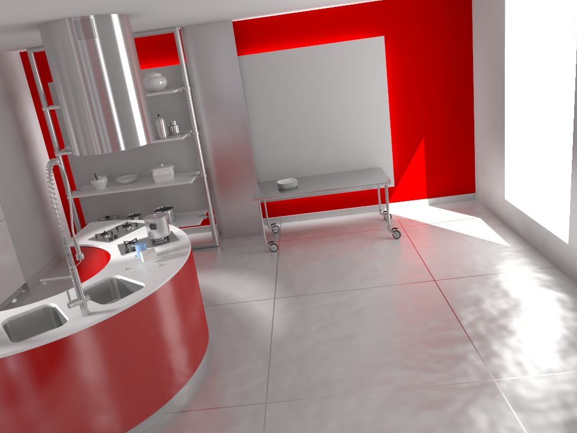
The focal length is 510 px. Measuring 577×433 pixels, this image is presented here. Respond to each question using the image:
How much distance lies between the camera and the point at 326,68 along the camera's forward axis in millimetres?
6007

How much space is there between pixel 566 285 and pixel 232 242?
371 cm

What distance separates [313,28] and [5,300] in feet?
15.3

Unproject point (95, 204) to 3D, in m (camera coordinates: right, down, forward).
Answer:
(-2.47, -0.15, 6.56)

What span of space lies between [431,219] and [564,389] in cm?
331

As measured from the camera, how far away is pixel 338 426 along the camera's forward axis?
311 centimetres

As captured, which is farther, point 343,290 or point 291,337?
point 343,290

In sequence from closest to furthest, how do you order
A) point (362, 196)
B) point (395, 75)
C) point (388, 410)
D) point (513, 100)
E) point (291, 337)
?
point (388, 410) → point (291, 337) → point (513, 100) → point (395, 75) → point (362, 196)

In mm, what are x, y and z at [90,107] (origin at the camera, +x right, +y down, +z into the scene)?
(-1422, -784, 3685)

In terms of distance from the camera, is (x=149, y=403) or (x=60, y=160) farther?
(x=60, y=160)

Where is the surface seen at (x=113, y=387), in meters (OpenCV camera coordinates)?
(-1.05, 1.03, 3.07)

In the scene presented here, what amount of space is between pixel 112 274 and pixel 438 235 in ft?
12.0

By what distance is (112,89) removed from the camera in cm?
370

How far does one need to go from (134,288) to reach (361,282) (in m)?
2.28

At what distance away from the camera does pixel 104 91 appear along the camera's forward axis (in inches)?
145

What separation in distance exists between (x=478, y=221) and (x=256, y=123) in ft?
9.47

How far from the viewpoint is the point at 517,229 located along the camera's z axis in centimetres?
551

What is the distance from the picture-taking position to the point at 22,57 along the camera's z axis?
6297 mm

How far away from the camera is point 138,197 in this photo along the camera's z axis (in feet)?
21.4

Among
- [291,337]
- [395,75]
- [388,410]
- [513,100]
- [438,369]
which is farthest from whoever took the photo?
[395,75]

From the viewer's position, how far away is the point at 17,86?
615 cm

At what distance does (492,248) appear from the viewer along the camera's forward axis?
5.26m

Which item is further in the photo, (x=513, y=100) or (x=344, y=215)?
(x=344, y=215)
